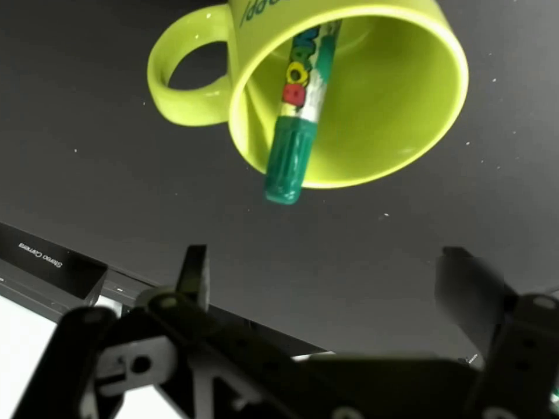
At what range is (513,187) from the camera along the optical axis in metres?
0.373

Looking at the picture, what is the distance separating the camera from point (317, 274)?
477 millimetres

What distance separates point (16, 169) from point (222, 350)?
0.290 meters

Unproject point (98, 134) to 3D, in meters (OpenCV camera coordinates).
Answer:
(-0.123, -0.051, 0.284)

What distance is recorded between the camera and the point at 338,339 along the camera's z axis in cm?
65.6

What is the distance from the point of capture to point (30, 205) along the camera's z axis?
339mm

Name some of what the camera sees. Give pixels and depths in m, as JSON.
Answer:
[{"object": "marker", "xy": [290, 153], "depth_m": 0.160}, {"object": "mug", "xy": [395, 105], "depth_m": 0.186}]

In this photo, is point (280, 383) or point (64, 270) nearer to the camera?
point (280, 383)

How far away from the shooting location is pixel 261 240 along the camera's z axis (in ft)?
1.343

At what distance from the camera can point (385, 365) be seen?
0.096m

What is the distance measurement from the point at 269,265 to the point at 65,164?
0.229 metres

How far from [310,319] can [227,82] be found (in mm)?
470

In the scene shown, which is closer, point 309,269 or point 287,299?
point 309,269

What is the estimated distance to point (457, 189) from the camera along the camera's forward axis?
0.369m

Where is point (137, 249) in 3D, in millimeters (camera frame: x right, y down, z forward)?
(-139, 40, 408)

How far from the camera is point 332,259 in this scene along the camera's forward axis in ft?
1.484

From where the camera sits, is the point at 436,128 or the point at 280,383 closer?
the point at 280,383
